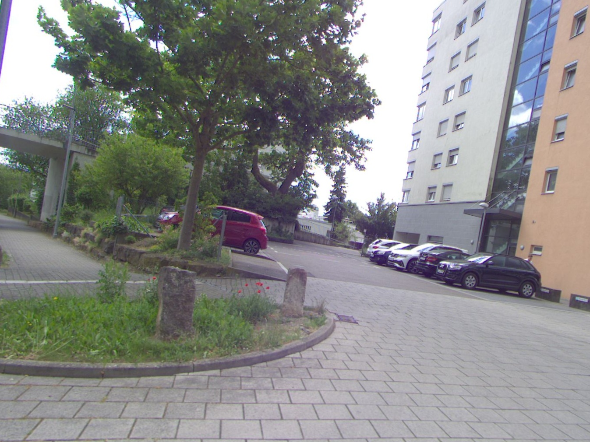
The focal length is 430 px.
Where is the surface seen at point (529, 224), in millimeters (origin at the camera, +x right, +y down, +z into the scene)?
(13041, 187, 23023)

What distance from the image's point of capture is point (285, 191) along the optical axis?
3482cm

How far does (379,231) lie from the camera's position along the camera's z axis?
4576 centimetres

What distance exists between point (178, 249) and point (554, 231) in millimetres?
18826

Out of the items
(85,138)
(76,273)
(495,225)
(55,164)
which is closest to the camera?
(76,273)

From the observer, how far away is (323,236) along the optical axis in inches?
1936

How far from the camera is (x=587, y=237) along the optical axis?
62.1 feet

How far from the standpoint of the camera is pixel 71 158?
29.0 metres

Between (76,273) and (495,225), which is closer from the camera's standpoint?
(76,273)

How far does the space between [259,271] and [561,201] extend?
1766 centimetres

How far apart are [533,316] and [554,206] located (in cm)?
1343

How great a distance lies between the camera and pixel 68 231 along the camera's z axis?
73.5 feet

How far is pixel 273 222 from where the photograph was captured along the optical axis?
3259 centimetres

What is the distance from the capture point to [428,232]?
3502 centimetres

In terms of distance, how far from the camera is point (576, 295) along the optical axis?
18895 mm

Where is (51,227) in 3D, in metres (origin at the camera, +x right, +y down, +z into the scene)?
(-14.06, 0.44, 26.54)

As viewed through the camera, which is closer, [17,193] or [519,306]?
[519,306]

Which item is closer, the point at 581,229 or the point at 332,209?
the point at 581,229

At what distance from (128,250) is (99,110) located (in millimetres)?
27748

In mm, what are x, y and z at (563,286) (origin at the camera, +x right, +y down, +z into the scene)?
(13044, 3064, 19757)

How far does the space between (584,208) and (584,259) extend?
239cm

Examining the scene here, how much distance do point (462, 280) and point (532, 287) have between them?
10.3ft

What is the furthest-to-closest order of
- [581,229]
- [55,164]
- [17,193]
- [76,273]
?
[17,193] → [55,164] → [581,229] → [76,273]
